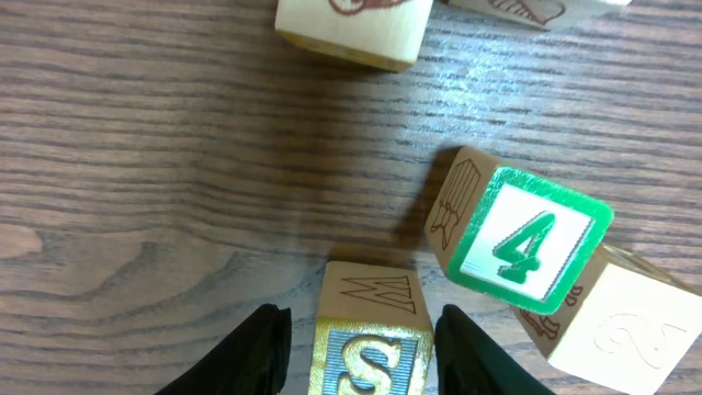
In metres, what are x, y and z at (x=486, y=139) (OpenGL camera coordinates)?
(0.040, 0.017, -0.105)

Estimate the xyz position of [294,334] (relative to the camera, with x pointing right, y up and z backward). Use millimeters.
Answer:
(-20, -48, -126)

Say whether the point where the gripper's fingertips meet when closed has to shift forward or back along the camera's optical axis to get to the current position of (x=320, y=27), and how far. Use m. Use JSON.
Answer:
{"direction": "back", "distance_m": 0.024}

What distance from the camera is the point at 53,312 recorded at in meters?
0.13

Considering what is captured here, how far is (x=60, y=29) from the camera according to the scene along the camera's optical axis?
10.2 cm

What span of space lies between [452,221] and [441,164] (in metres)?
0.02

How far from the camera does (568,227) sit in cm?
8.0

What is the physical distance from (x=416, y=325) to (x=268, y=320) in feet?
0.12

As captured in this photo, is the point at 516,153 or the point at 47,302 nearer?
the point at 516,153

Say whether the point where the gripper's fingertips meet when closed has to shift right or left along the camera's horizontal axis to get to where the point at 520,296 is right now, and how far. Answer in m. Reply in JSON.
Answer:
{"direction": "right", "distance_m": 0.041}

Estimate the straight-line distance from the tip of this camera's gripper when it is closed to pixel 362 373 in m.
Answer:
0.01

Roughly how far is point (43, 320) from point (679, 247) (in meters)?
0.22

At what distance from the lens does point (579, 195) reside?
78 mm

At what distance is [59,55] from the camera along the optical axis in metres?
0.10

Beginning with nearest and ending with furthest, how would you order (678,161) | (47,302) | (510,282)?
(510,282)
(678,161)
(47,302)

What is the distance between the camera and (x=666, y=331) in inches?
3.39

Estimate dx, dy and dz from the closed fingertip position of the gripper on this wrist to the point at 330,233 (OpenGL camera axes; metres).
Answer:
(-0.006, 0.022, -0.020)

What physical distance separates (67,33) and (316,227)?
0.09 m

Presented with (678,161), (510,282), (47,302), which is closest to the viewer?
(510,282)

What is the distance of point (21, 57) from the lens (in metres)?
0.10

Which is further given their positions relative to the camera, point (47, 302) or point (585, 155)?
point (47, 302)

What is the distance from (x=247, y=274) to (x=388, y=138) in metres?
0.07

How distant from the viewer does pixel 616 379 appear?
0.297 ft

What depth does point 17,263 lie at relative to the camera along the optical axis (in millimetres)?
123

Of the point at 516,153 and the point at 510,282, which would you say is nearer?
the point at 510,282

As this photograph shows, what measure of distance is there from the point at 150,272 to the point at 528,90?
5.26 inches

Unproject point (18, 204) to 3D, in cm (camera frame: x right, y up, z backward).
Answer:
(-11.1, -0.2, -11.7)
